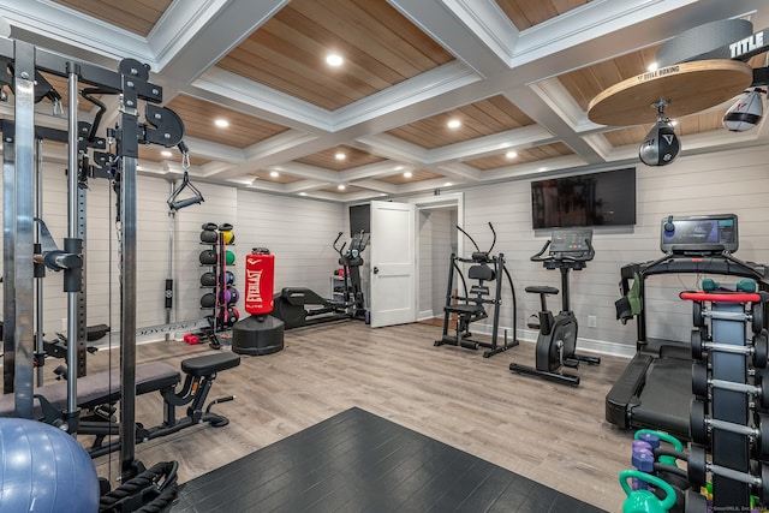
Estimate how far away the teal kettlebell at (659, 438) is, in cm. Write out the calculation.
Endpoints: (637, 430), (681, 452)
True size ≈ 23.1 cm
Size in the image = √((681 - 637)² + (452 - 430)²) = 49 px
Focal length ≈ 360 px
Distance from the camera = focal length × true size / size in the image = 360 × 23.1 / 49 = 169.7 cm
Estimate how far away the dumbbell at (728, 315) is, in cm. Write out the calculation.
Endpoints: (692, 314), (763, 318)
True size ≈ 29.7 cm
Size in the image = √((763 - 692)² + (318 - 314)²) = 71 px
Distance from the camera = focal length × true size / size in the image = 360 × 29.7 / 71 = 150.6 cm
